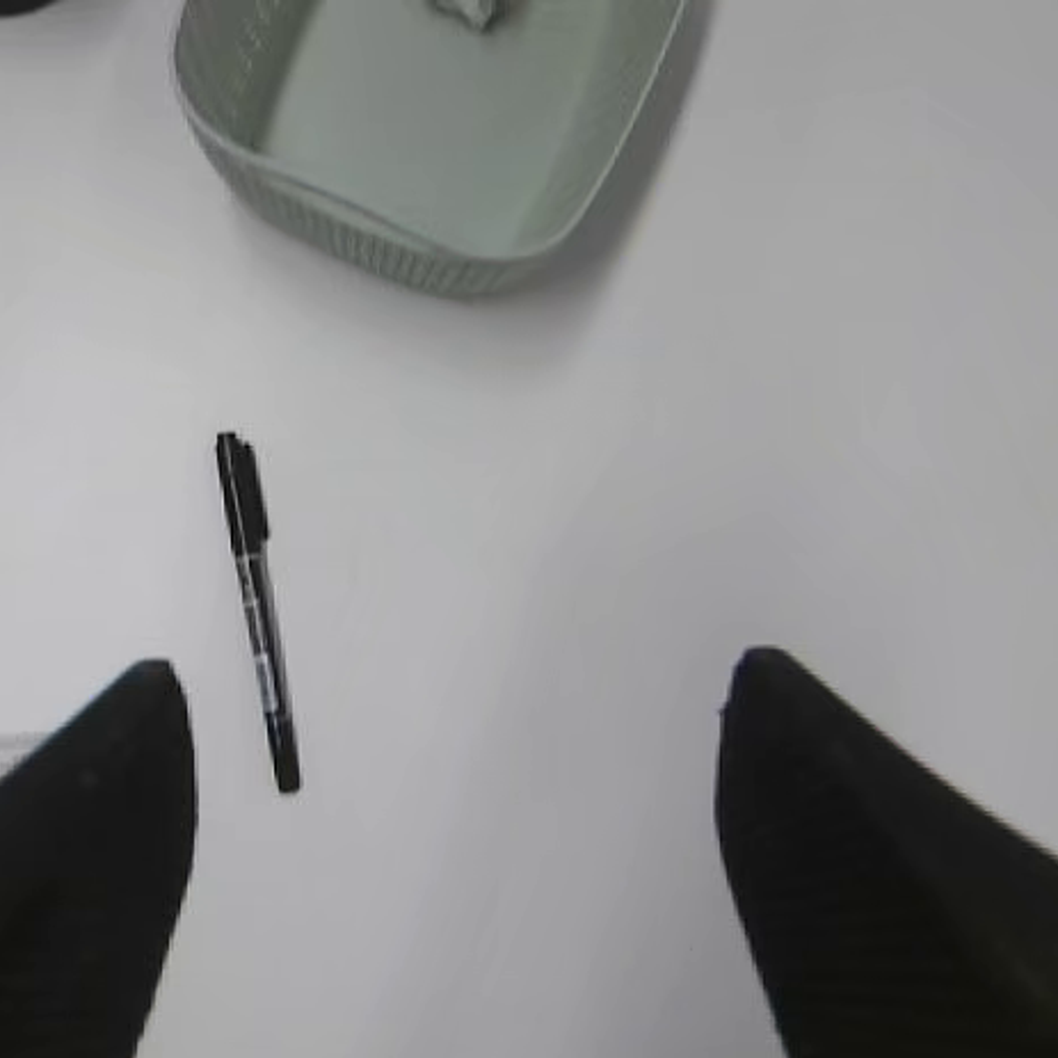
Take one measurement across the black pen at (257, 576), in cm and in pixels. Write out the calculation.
Physical size ~ 13.4 cm
Edge pixels: (231, 435), (297, 790)
Size in the image = sqrt((297 - 231)**2 + (790 - 435)**2) = 361 px
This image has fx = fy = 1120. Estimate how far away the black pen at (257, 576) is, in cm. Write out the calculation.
Depth = focal length * physical size / size in the image = 1120 * 13.4 / 361 = 41.6 cm
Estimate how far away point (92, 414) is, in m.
0.422
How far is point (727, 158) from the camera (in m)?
0.471
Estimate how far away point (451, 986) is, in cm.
42.1
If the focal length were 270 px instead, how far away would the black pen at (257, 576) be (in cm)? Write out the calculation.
Depth = focal length * physical size / size in the image = 270 * 13.4 / 361 = 10.0 cm
